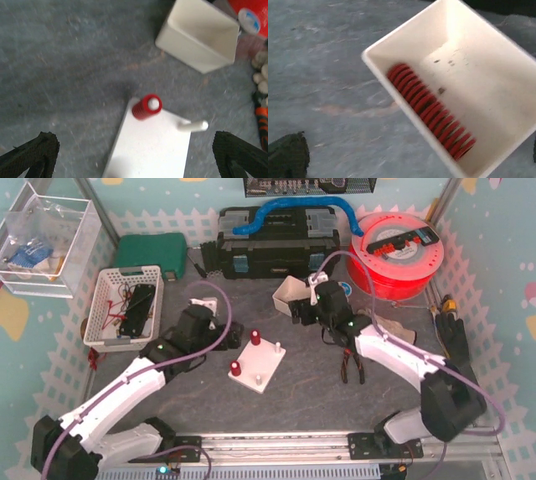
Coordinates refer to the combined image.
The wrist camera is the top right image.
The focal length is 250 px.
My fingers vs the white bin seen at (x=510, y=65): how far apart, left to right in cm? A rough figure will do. Right: 9 cm
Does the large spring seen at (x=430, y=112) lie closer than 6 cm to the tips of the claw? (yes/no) No
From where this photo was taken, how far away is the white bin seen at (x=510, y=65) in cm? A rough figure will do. Around 23 cm
